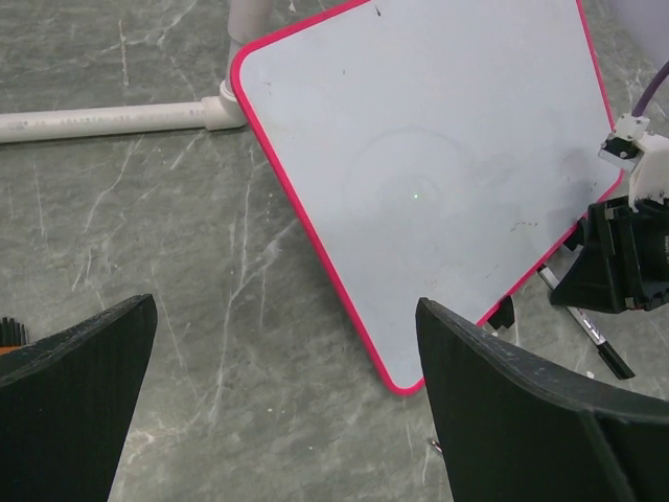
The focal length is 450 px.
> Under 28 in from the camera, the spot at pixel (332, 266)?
yes
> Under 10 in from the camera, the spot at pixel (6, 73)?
no
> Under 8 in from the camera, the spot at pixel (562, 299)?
no
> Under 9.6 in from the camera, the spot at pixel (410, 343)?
no
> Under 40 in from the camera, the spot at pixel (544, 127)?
yes
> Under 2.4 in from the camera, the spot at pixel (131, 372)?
no
